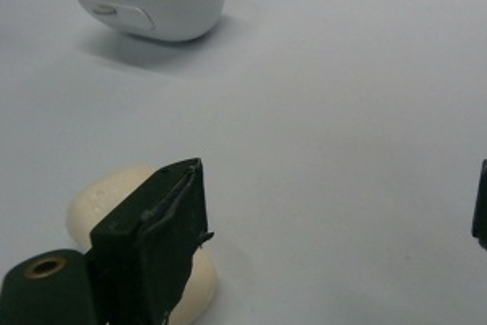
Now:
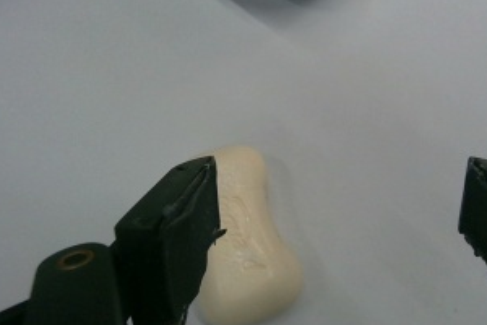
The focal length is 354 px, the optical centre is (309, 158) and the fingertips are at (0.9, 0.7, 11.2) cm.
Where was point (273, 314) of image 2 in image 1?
[197, 318]
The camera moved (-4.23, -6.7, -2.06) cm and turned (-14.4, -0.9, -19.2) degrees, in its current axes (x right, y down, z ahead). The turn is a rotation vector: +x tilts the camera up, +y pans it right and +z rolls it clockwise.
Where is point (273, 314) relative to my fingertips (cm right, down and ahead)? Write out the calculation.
Match in image 1: (197, 318)
Lens distortion: small
With the camera's turn undone = (197, 318) rotated by (14.4, 0.9, 19.2) degrees = (181, 180)
Shift in y = 180 − 314 = -134 px
Pixels from centre = 180 − 158 = 22 px
Depth = (focal length × move down − pixels from centre × move ahead) ÷ shift = (354 × (-6.7) − 22 × (-2.06)) ÷ (-134) = (-2371.8 − (-45.32)) ÷ (-134) = -2326.48 ÷ (-134) = 17.4 cm
Right of the camera = (x − centre x) × depth ÷ focal length = (273 − 309) × 17.4 ÷ 354 = -1.8 cm
Down from the camera = (y − centre y) × depth ÷ focal length = (314 − 158) × 17.4 ÷ 354 = 7.7 cm
Offset = (right, down, depth) − fingertips = (-1.8, 7.7, 17.4) − (0.9, 0.7, 11.2) = (-2.7, 7.0, 6.2) cm
If I closed now, would that point be between the fingertips? no
